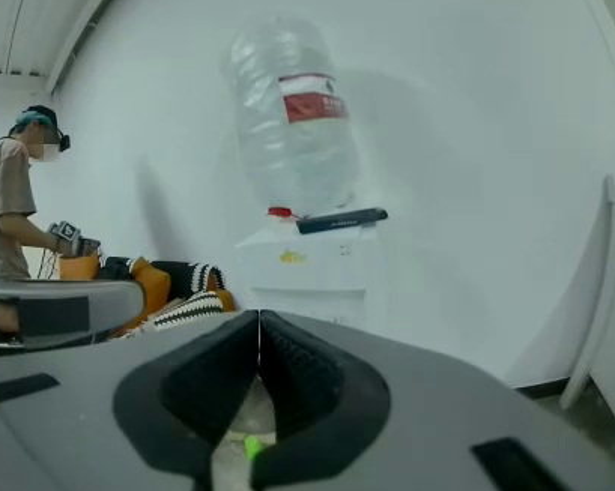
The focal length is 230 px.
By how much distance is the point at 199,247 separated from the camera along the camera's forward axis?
3.299 feet

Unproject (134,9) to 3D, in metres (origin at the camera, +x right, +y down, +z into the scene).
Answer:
(-1.057, -1.472, 0.680)

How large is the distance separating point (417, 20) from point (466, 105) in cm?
28.2

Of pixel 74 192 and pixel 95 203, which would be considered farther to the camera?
pixel 74 192

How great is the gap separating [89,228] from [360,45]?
2459 mm

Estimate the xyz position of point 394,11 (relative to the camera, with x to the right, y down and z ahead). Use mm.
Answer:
(292, -646, 437)

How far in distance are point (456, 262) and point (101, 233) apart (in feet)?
7.442

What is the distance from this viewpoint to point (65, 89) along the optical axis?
3.935 feet

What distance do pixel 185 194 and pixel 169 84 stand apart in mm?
565

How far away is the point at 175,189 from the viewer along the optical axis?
3.145 ft

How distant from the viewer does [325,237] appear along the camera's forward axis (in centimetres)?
41.5

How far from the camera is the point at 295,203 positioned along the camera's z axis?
0.455 m

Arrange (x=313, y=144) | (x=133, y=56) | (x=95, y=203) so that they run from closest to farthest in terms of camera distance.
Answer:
(x=313, y=144) → (x=133, y=56) → (x=95, y=203)

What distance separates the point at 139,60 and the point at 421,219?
5.279 ft

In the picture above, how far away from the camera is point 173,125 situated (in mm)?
843

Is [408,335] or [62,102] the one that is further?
[62,102]

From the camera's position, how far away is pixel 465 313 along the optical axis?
663 millimetres

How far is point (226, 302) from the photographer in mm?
954

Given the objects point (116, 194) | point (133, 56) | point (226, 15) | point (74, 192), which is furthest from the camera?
point (74, 192)

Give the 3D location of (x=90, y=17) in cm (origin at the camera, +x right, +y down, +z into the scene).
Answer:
(-171.3, -179.6, 71.1)

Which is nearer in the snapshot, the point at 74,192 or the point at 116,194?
the point at 116,194

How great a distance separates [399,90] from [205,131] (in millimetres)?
743

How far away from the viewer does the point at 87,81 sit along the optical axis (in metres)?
1.017
